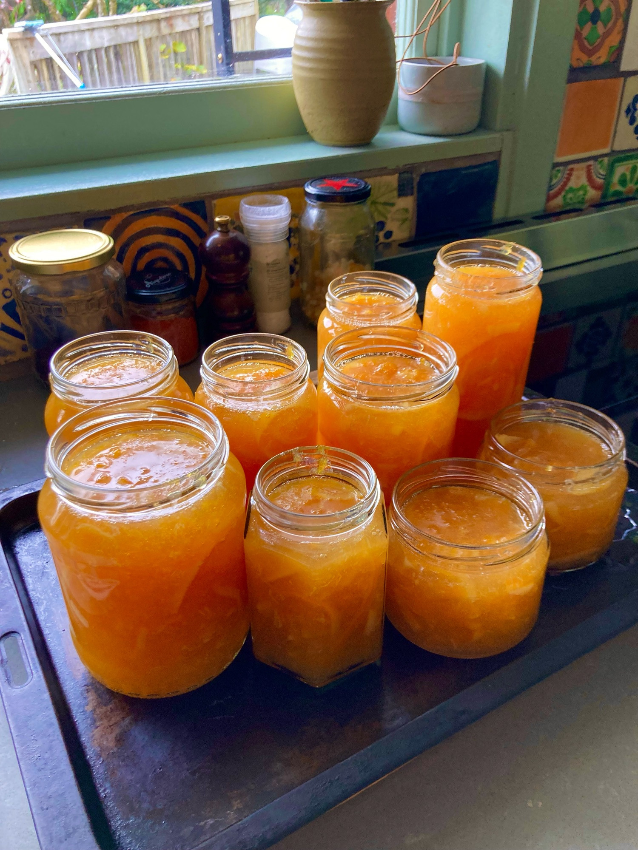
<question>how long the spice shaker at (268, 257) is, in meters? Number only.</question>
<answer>0.114</answer>
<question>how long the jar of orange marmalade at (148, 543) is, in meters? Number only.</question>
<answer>0.145</answer>
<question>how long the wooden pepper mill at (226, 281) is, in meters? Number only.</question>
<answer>0.095</answer>
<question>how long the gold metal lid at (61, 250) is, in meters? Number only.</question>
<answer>0.075</answer>
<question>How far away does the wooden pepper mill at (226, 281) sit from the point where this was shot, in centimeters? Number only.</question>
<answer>73.5</answer>
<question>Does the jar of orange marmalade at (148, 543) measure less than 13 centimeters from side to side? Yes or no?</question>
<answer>yes</answer>
